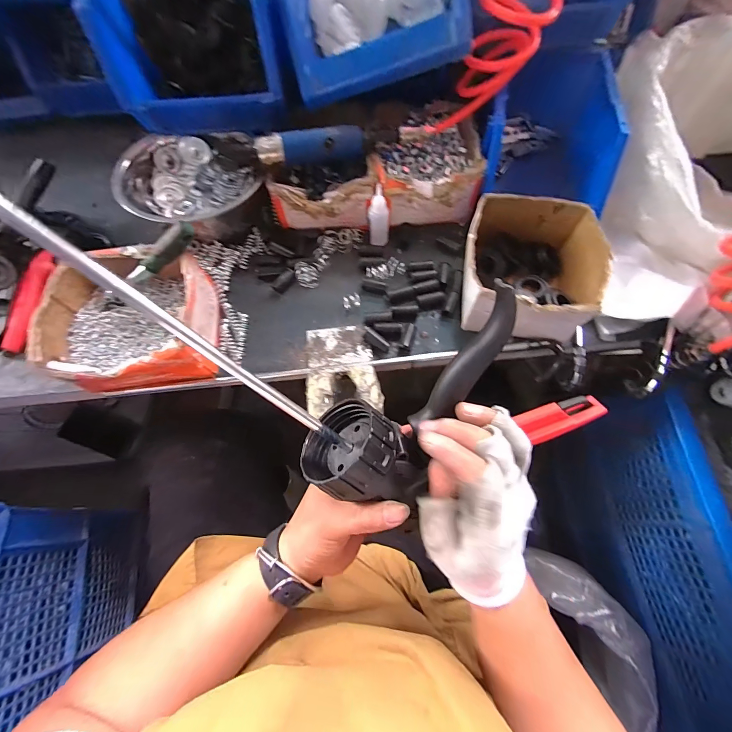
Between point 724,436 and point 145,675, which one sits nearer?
point 145,675

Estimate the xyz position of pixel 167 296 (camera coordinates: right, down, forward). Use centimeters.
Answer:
(-24.3, -8.5, 41.6)

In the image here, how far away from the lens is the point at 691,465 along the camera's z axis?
42.5 centimetres

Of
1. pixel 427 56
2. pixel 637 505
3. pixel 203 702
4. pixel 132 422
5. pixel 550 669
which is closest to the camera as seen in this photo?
pixel 203 702

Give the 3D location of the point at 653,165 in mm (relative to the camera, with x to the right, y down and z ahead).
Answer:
(331, -232, 392)

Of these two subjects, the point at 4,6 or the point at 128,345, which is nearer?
the point at 128,345

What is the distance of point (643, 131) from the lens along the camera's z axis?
0.410 meters

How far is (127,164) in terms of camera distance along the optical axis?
1.420 ft

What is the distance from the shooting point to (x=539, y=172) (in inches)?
20.53

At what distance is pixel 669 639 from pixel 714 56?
768 mm

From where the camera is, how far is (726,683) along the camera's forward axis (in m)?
0.406

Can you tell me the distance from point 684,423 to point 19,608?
0.931m

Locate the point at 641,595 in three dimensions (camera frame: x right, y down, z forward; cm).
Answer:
(42.6, 35.4, 52.5)

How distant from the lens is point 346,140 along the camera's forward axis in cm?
41.1

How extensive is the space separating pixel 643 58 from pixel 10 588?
1.123 meters

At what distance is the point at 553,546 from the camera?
0.738 metres

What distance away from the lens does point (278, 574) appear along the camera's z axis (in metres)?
0.272

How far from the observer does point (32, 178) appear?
0.442 m

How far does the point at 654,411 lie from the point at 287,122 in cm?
64.1

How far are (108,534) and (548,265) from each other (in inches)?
33.65

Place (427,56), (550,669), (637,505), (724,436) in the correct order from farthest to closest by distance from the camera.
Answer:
1. (637,505)
2. (724,436)
3. (427,56)
4. (550,669)

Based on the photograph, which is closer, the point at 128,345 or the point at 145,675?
the point at 145,675

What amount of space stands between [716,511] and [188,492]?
63.7cm
